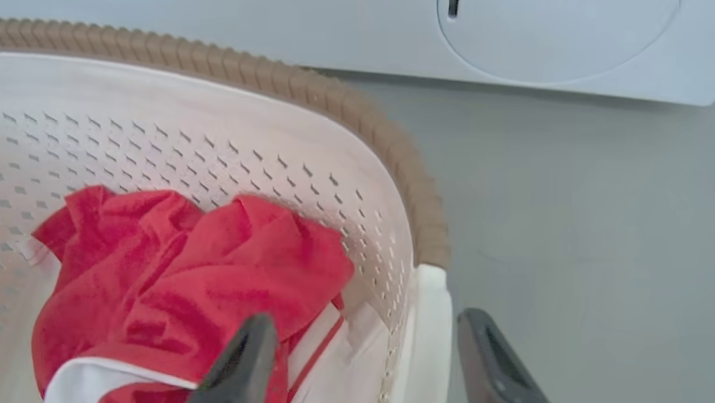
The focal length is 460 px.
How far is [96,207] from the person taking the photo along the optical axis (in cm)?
25.9

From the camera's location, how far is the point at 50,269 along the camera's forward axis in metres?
0.277

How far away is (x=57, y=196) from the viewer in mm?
266

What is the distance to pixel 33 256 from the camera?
0.889ft

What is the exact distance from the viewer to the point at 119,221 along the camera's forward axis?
0.252 meters
